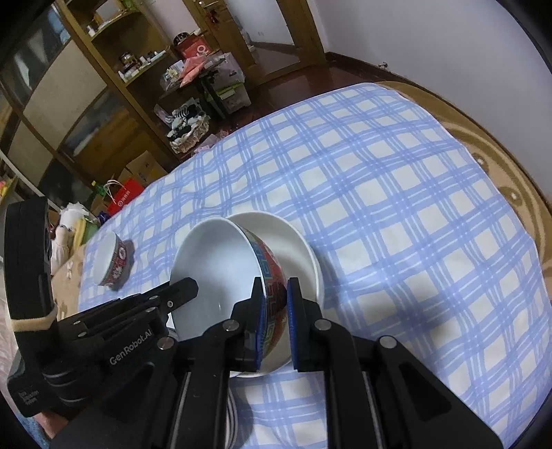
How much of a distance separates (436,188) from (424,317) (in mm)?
145

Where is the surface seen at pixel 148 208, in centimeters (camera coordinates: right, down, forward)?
(-26.3, -4.1, 38.2)

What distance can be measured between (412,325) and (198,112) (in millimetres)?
1520

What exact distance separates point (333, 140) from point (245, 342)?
28.3 centimetres

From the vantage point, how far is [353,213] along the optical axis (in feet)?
0.713

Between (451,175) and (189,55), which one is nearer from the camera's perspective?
(451,175)

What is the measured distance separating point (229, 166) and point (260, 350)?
0.321m

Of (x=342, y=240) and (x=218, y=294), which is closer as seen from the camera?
(x=218, y=294)

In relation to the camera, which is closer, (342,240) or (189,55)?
(342,240)

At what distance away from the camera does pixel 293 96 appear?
4.331ft

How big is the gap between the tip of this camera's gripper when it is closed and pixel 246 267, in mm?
44

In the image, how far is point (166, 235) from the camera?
1.051 feet

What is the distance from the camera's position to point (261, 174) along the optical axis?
302mm

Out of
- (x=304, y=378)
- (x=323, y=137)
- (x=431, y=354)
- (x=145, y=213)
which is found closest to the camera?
(x=431, y=354)

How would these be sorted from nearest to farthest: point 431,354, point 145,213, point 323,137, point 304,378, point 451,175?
point 431,354
point 304,378
point 451,175
point 323,137
point 145,213

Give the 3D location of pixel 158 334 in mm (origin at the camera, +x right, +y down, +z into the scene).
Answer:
(-63, 57, 92)

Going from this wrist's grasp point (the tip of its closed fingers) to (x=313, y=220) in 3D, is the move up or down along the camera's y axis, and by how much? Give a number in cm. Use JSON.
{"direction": "up", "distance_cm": 4.6}

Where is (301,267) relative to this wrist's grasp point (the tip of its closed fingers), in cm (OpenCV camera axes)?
(1.8, -0.8, 2.6)

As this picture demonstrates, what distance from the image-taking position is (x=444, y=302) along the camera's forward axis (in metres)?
0.139

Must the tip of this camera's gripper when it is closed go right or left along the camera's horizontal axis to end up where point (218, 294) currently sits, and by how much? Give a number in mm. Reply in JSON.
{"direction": "left", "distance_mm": 50}

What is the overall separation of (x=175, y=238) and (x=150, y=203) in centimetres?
15.4

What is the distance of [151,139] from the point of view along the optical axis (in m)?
1.134

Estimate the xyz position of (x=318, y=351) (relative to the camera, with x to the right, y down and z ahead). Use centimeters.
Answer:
(1.6, 4.5, 6.8)

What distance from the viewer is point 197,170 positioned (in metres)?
0.378

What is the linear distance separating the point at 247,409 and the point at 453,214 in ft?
0.985

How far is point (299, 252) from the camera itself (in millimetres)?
158

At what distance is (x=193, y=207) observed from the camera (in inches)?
12.85
